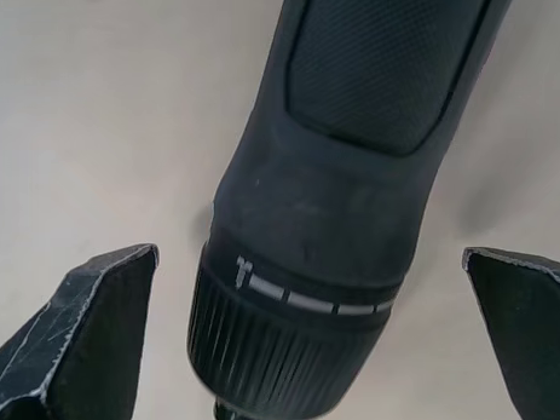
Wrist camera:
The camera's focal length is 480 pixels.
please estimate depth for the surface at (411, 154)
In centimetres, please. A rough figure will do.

8 centimetres

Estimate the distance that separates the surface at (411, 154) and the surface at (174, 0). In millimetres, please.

55 millimetres

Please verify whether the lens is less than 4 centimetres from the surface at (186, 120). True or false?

false

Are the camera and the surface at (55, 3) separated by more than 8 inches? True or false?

false

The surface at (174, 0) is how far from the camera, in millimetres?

92 millimetres

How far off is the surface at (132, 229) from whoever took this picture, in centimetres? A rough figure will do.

11 centimetres

